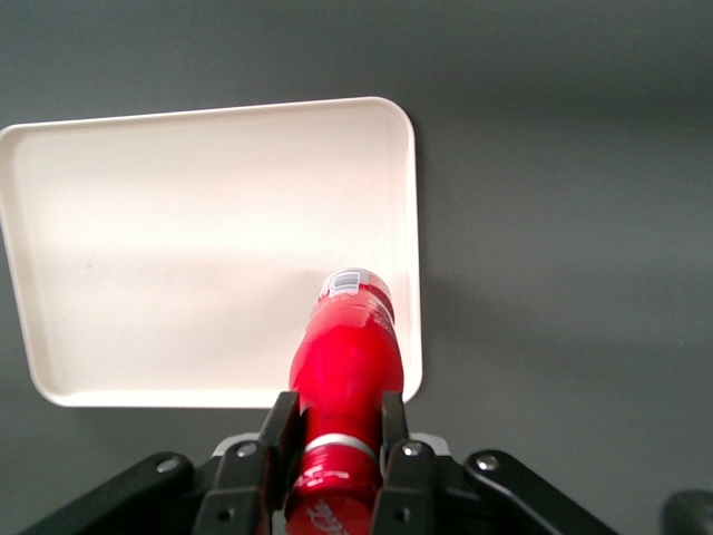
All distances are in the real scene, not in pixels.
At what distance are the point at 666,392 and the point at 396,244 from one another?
0.913ft

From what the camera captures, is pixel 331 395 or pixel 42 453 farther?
pixel 42 453

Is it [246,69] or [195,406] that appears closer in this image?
[246,69]

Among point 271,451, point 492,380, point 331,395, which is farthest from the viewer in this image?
point 492,380

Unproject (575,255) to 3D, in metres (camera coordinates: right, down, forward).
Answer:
(0.184, -0.011, 0.368)

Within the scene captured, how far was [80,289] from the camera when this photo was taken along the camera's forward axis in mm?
411

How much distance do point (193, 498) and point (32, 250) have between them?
0.433 m

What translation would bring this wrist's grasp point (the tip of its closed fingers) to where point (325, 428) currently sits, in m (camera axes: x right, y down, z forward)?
(-0.002, -0.003, -0.020)

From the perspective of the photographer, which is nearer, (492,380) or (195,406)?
(492,380)

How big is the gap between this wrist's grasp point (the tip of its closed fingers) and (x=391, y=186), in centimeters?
25.0

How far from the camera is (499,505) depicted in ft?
0.293

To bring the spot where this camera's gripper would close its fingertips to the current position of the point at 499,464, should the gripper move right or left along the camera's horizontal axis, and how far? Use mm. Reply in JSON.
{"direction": "right", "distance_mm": 42}

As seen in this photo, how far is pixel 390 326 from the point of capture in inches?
8.37

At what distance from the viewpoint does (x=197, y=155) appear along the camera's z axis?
379 mm

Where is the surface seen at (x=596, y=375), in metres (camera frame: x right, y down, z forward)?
(0.212, 0.097, 0.385)

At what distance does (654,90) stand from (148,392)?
0.527 m

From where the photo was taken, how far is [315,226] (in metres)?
0.381

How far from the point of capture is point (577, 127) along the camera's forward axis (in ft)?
1.149

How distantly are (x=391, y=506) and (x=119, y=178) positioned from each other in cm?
40.3

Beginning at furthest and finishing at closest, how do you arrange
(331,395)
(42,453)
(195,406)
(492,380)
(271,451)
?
1. (42,453)
2. (195,406)
3. (492,380)
4. (331,395)
5. (271,451)

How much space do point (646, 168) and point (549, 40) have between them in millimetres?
132

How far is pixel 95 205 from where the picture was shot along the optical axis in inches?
15.56

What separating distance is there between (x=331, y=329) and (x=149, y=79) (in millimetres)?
319

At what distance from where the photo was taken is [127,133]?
381mm

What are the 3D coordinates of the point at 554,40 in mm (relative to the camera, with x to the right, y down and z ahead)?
(154, -182, 340)

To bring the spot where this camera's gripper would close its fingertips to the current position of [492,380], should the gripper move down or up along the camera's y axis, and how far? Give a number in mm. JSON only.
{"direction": "down", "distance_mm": 50}

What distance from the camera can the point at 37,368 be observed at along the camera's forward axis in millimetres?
425
